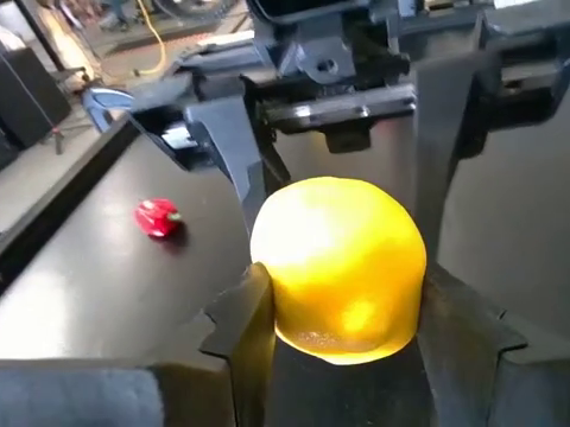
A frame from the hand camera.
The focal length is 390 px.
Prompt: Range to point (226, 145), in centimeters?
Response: About 15.4 centimeters

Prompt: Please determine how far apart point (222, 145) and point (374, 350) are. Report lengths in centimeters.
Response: About 9.7 centimeters

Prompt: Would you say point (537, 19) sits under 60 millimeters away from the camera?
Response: No

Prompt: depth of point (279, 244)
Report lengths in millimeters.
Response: About 98 millimeters

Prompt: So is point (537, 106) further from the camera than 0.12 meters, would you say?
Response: Yes

